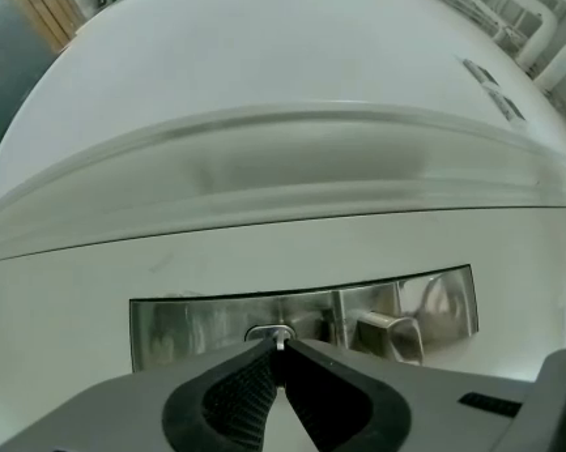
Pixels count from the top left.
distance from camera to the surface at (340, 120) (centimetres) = 18
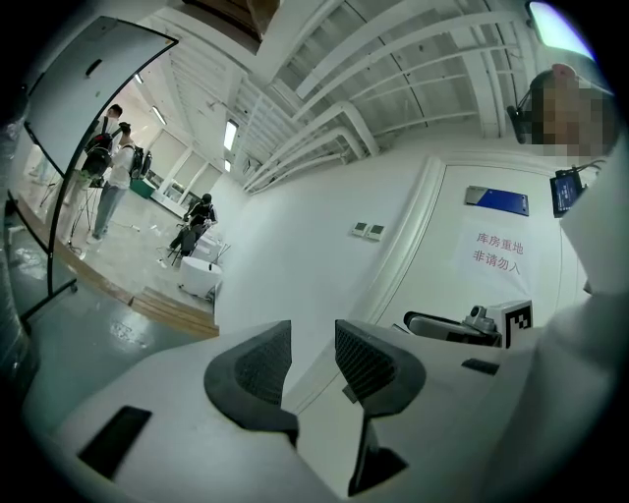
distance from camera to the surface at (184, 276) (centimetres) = 186
